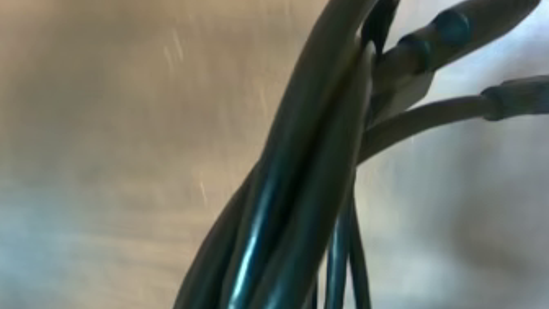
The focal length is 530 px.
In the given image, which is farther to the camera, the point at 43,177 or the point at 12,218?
the point at 12,218

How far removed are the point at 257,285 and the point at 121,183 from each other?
0.871 ft

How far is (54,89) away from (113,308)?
0.491 feet

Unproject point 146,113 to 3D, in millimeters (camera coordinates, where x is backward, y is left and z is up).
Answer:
(-298, 73, 23)

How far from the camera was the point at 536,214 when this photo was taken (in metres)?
0.212

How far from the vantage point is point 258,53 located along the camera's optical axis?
258 millimetres

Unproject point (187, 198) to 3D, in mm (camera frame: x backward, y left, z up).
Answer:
(-290, 49, -24)

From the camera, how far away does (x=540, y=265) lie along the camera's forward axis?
0.699 feet

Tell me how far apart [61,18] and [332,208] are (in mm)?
304

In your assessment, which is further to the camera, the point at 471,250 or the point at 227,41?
the point at 227,41

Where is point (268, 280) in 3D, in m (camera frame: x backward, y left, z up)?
(-0.064, 0.001, -0.015)

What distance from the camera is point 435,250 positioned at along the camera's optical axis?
23.0cm

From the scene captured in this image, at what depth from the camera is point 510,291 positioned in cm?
21.8

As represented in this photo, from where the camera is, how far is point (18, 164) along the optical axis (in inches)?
14.30

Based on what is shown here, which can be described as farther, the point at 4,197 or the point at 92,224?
the point at 4,197

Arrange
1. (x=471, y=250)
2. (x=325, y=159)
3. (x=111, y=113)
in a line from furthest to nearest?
(x=111, y=113) → (x=471, y=250) → (x=325, y=159)

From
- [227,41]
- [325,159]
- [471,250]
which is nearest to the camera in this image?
[325,159]

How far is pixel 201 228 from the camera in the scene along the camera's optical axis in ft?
0.945

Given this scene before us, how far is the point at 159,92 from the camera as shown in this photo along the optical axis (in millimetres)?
291

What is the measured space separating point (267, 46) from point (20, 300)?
0.939 feet

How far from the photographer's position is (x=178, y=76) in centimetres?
28.3

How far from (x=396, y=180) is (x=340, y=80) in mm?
166
